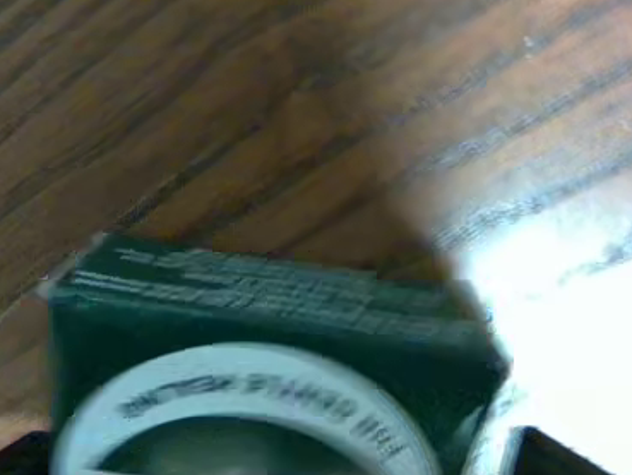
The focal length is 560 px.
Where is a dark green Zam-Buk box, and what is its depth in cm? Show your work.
Position in the image: (276, 381)
Endpoints: (55, 388), (468, 448)
Size in pixels = sqrt((468 - 55)^2 + (448 - 388)^2) = 417 px
True size: about 5.3 cm
Distance = focal length * true size / size in pixels = 560 * 5.3 / 417 = 7.1 cm
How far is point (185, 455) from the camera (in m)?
0.07
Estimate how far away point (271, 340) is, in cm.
6.7
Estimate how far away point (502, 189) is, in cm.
9.2
